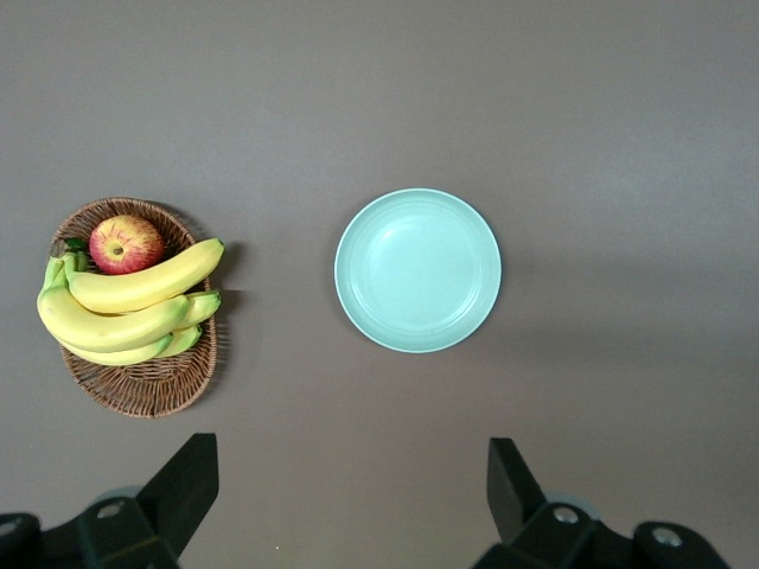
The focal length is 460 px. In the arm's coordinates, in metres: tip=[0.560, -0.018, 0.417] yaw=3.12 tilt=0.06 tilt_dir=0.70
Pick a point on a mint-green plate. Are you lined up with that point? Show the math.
Mint-green plate: pixel (418, 270)
Where the gripper would land: (389, 297)
Offset right in the image: about 0.036 m
Offset up in the image: about 0.033 m
Image right, in the arm's axes = (cos(yaw), sin(yaw)) = (cos(3.12), sin(3.12)) = (-1.000, 0.022)
Image up, in the arm's axes = (-sin(yaw), cos(yaw)) = (-0.022, -1.000)
Move = offset right * image right + offset up * image up = 0.036 * (-1.000, 0.022) + 0.033 * (-0.022, -1.000) = (-0.037, -0.032) m
Goal = tip + move = (0.560, -0.018) + (-0.037, -0.032) = (0.523, -0.050) m
Length of the move = sqrt((-0.037)^2 + (-0.032)^2) = 0.049 m
Lined up (within 0.02 m)? 0.049 >= 0.02, so no
